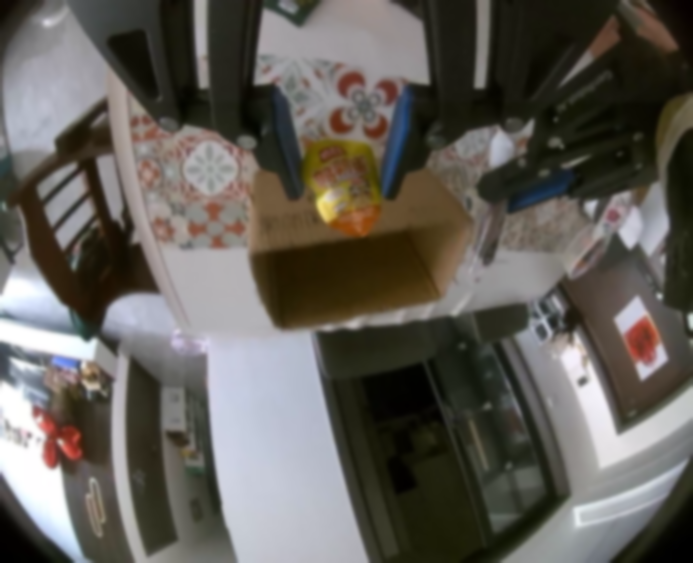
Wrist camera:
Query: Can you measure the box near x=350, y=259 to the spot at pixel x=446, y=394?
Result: 1.51 m
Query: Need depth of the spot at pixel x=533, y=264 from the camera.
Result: 0.72 m
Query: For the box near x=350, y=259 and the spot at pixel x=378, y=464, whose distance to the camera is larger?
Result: the spot at pixel x=378, y=464
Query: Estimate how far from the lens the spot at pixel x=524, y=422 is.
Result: 1.35 m
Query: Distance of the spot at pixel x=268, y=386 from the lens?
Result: 1.22 m
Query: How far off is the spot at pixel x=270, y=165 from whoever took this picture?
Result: 0.09 m
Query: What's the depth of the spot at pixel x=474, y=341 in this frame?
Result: 1.82 m
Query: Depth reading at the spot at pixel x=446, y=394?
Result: 1.47 m
